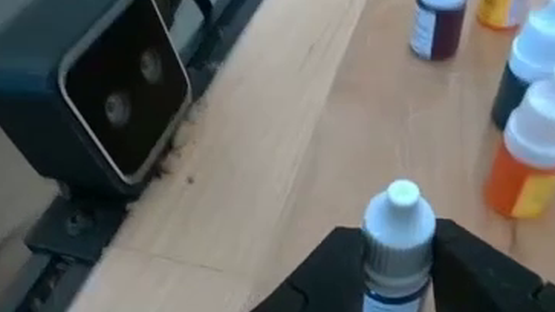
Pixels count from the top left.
[request] does the point at 372,159 exceed 400 mm in distance from the camera
[reply] nope
[request] Estimate depth: the point at 398,63.
[reply] 184 mm
[request] I need the actual distance from the point at 373,306 to the point at 552,173, not the on-screen one.
[reply] 58 mm
[request] Say the depth of the point at 522,161.
[reply] 118 mm
[request] Depth check: is the point at 552,173 in front of the point at 236,228 from the camera's point of view?
[reply] yep
[request] the depth at the point at 373,306?
[reply] 109 mm
